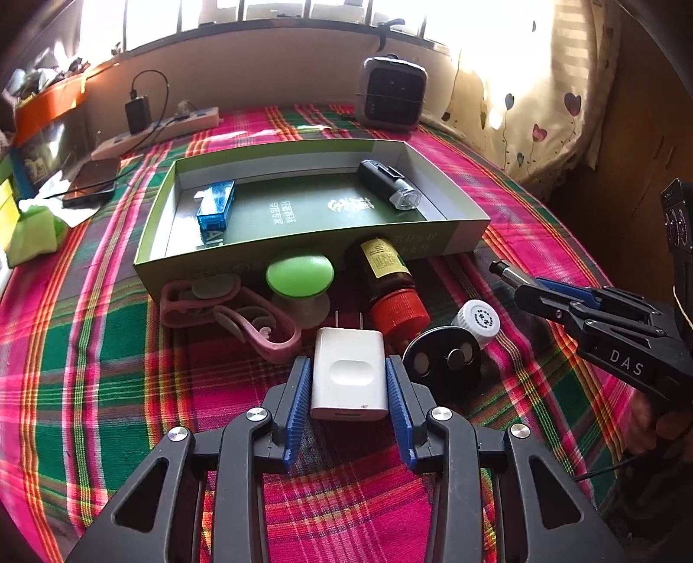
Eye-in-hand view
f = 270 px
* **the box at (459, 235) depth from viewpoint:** 18.1 cm
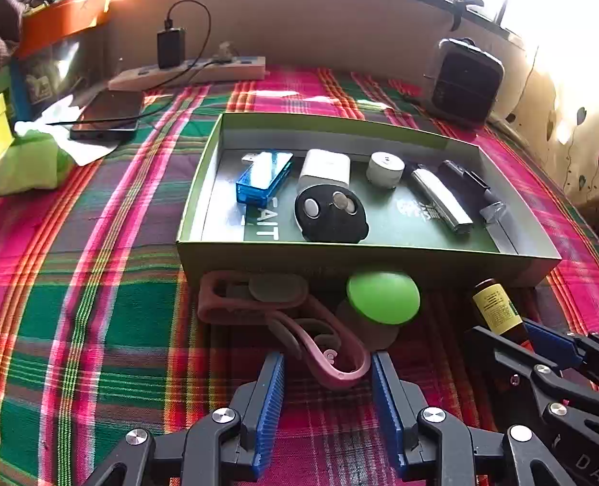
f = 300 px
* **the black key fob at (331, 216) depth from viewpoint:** 16.5 cm
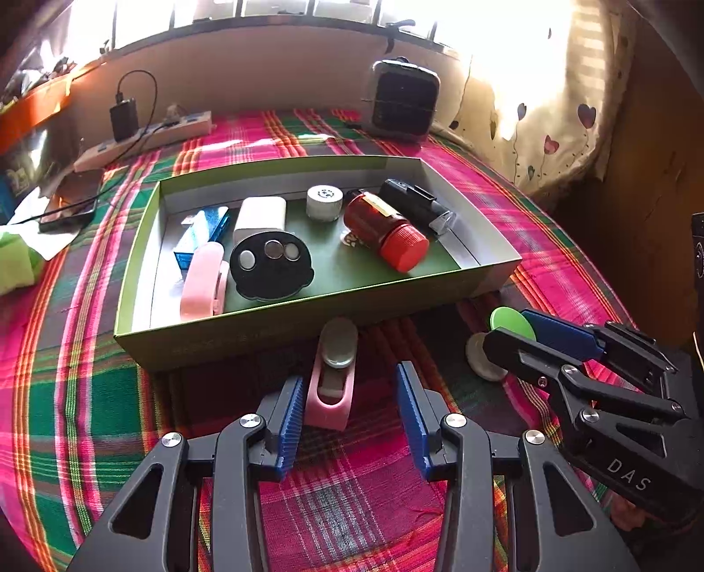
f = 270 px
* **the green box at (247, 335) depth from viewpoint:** 11.0 cm
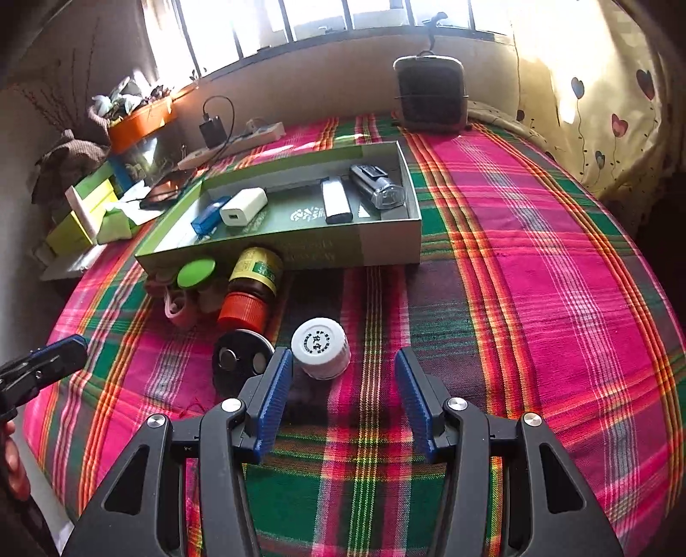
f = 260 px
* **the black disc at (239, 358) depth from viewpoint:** 12.2 cm
